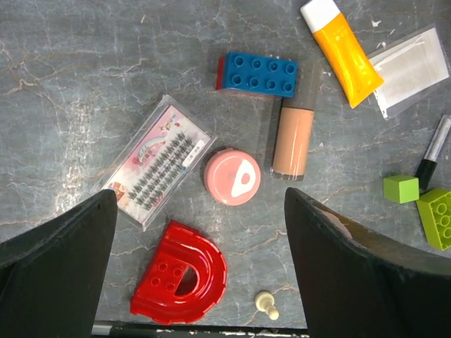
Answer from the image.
1. From the camera's point of view, which way should the gripper move to get away from the green cube at pixel (400, 188), left or right?
Left
2. If y coordinates were measured upward from the bottom edge of the photo, which of the orange tube or the green cube at pixel (400, 188) would have the smaller y?
The green cube
3. If you stood beside the camera facing the same way as the lens, which side is the green cube at pixel (400, 188) on, left or right?
Right
